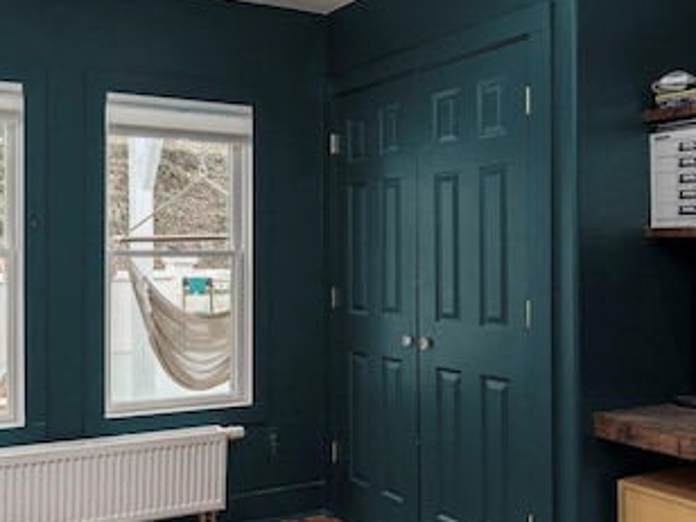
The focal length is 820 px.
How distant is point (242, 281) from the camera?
4086mm

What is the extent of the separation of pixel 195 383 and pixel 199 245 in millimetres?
680

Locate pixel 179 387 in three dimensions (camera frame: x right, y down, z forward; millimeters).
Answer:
(-826, 620, 3921)

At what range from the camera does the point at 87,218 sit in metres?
3.56

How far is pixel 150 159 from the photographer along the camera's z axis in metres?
3.85

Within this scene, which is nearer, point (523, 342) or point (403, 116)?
point (523, 342)

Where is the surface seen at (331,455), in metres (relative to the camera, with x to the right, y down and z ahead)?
(-0.10, 1.01, 4.27)

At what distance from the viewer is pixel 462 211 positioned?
11.4 ft

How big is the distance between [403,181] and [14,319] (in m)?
1.83

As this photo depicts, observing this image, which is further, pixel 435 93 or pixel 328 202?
pixel 328 202

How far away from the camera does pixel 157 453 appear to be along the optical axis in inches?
142

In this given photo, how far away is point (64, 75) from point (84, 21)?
270mm

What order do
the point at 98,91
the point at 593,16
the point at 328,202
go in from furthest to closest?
the point at 328,202, the point at 98,91, the point at 593,16

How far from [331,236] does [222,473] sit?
132 centimetres

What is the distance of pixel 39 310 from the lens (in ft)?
11.3

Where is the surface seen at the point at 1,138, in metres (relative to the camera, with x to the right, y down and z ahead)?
(-1.51, -0.53, 3.41)

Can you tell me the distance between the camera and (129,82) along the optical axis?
3.69 metres

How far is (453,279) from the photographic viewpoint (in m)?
3.52

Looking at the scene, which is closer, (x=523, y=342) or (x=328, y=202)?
(x=523, y=342)

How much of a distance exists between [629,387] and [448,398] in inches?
28.7

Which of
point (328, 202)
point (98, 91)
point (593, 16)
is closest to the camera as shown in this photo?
point (593, 16)

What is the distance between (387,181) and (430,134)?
0.34 m

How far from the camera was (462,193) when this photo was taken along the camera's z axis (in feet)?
11.4
